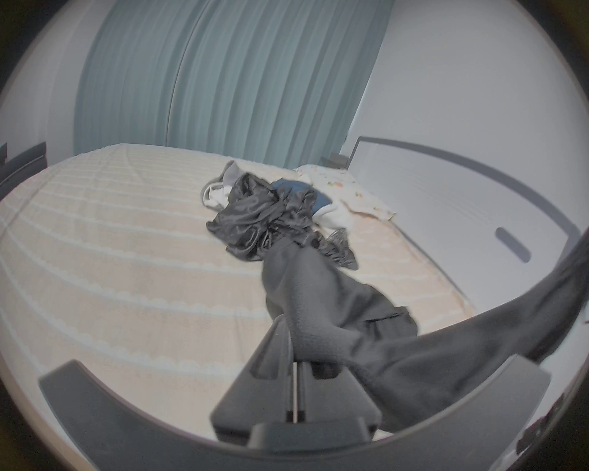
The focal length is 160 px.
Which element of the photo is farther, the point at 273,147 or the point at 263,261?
the point at 273,147

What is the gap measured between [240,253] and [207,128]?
1.506 m

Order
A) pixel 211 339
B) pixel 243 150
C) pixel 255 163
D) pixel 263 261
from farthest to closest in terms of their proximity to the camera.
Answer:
pixel 243 150 → pixel 255 163 → pixel 263 261 → pixel 211 339

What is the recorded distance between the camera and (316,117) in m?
1.295

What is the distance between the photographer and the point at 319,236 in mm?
383

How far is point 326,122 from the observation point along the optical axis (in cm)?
133.7

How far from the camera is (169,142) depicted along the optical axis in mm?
1141

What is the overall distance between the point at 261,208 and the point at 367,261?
31.7 cm

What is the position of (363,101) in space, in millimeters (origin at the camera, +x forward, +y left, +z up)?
(1148, -661, 1260)

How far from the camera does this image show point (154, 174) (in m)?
0.462

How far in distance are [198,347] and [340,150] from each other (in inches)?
70.52

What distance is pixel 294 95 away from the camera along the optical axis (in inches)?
44.52

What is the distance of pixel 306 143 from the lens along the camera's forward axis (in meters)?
1.447

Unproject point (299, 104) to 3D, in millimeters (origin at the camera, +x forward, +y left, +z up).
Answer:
(1180, -53, 1182)

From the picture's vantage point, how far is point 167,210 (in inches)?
12.79

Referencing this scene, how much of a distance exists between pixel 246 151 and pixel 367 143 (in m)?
1.058

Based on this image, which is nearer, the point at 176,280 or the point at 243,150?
the point at 176,280

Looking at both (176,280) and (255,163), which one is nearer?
(176,280)

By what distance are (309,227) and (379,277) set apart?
8.78 inches

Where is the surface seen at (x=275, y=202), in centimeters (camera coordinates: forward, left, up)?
(36.0, 4.0, 7.6)

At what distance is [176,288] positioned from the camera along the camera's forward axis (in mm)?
193

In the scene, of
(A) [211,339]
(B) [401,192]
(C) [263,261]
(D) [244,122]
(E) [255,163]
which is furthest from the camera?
(D) [244,122]

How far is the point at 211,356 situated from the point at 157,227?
277 mm
